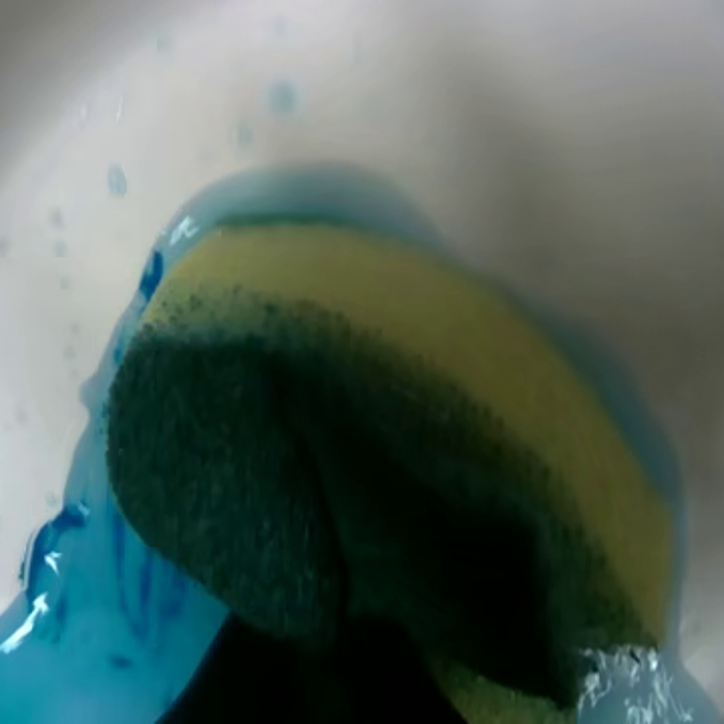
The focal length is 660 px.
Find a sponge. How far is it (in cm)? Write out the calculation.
Location: (373, 465)
Edge pixels: (317, 654), (493, 287)
Size in pixels = sqrt((493 - 317)^2 + (654 - 287)^2) = 407 px
Actual size ≈ 5.2 cm
Depth = focal length * actual size / size in pixels = 660 * 5.2 / 407 = 8.4 cm
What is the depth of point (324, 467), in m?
0.080
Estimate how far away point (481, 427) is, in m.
0.080
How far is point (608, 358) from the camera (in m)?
0.096
